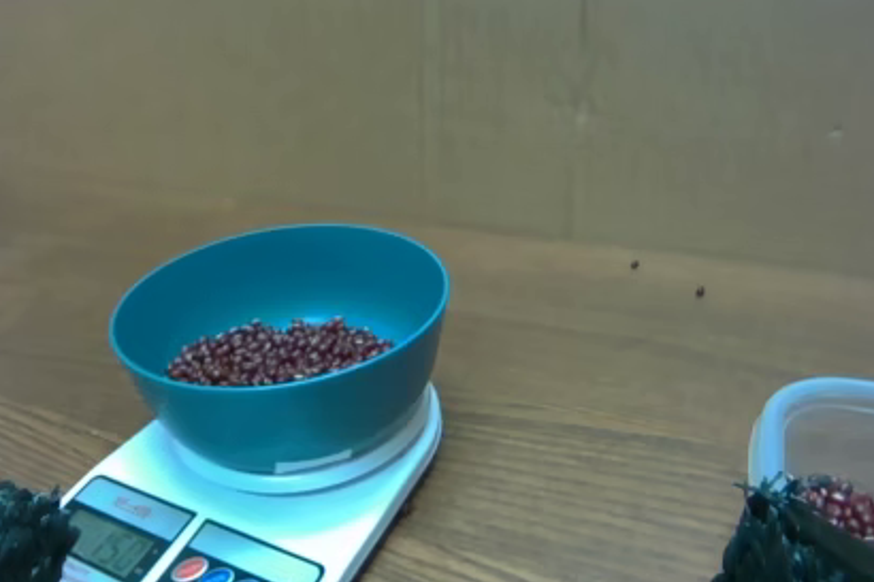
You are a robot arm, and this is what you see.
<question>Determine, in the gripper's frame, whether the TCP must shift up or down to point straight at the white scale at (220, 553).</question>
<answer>The gripper should go down.</answer>
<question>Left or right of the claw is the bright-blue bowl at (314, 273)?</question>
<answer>For the bright-blue bowl at (314, 273), it's left.</answer>
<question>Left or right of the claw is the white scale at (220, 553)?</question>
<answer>For the white scale at (220, 553), it's left.</answer>
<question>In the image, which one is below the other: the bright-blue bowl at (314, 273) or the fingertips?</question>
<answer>In the image, the fingertips are below the bright-blue bowl at (314, 273).</answer>
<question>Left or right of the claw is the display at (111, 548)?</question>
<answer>For the display at (111, 548), it's left.</answer>
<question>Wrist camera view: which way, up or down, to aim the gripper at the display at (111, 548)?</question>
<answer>Go down.</answer>
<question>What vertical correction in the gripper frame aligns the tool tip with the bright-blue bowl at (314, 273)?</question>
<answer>Move 10.8 cm down.</answer>
